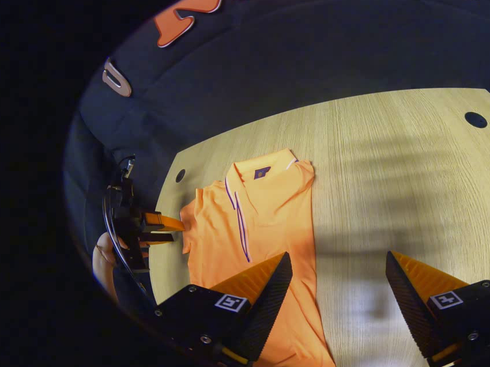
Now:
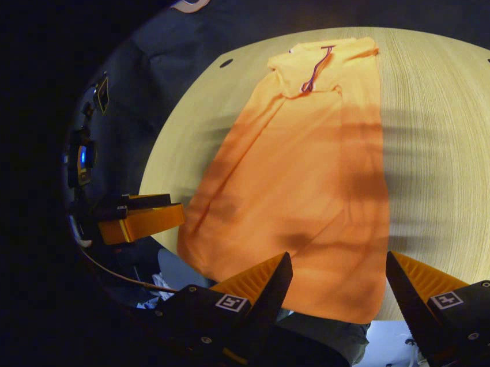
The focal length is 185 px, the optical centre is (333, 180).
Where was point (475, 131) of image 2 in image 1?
hidden
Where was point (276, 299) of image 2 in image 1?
on the gripper
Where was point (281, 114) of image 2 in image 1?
hidden
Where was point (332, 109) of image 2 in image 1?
hidden
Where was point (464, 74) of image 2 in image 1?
[433, 184]
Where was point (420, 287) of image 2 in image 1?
on the gripper
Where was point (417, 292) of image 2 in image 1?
on the gripper
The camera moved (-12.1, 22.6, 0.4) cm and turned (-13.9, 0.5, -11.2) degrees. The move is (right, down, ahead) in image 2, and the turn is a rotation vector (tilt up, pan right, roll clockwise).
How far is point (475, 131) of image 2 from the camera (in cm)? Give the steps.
In image 1: hidden, so can't triangulate
Depth by eye ≈ 20.7 cm
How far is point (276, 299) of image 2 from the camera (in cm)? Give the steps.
In image 1: it moves with the camera, so can't triangulate
Depth by eye ≈ 9.6 cm
